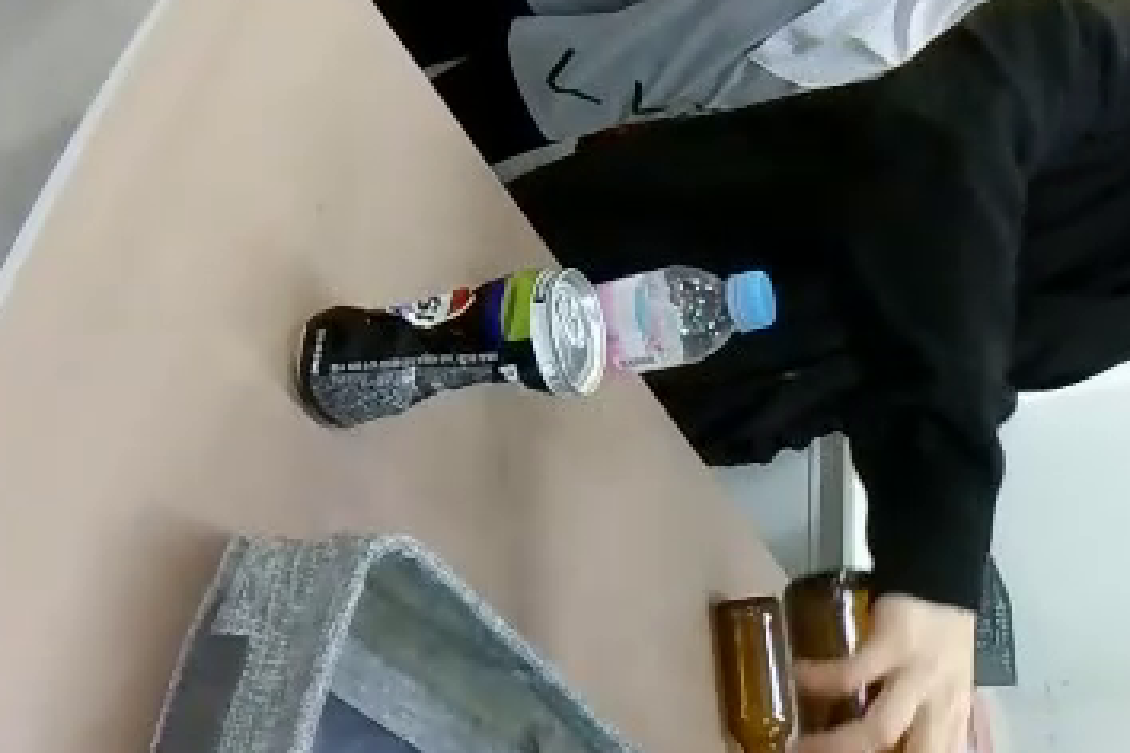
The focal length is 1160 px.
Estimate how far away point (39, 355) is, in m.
0.363
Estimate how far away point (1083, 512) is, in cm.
285.3
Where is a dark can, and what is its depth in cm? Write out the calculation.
Location: (371, 362)
Edges: (299, 367), (605, 326)
Size in the image = √((605 - 299)² + (367 - 326)²) = 309 px
Physical size ≈ 13.9 cm
Distance = focal length · physical size / size in the image = 1160 · 13.9 / 309 = 52.2 cm
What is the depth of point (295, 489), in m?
0.490
